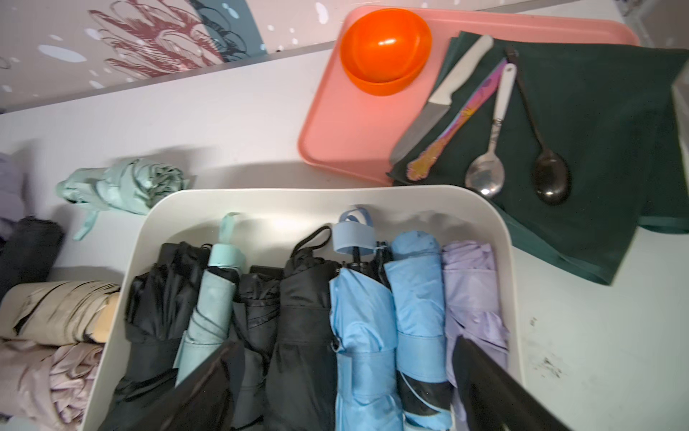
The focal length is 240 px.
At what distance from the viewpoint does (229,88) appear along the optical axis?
0.41m

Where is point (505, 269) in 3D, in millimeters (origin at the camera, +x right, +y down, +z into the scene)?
(128, 42, 194)

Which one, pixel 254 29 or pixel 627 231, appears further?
pixel 254 29

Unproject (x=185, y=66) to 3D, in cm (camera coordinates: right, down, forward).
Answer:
(-31.1, -26.4, 46.8)

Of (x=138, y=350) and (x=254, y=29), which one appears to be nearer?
(x=138, y=350)

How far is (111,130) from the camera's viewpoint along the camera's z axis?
0.43m

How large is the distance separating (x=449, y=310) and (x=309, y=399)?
5.30 inches

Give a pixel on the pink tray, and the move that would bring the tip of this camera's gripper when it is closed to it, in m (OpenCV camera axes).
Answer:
[336, 123], offset (-0.014, -0.171, 0.251)

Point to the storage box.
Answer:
(298, 201)

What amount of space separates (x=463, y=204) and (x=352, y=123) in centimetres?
18.8

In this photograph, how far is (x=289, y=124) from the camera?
1.194 ft

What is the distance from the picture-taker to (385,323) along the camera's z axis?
210mm

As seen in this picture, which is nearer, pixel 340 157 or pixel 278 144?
pixel 340 157

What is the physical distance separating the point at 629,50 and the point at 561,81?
6.7 cm

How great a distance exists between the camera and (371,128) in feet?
1.10

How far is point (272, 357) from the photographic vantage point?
8.60 inches

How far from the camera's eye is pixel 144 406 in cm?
20.9

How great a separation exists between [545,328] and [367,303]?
0.18 m

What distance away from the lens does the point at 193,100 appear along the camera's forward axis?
0.41 metres
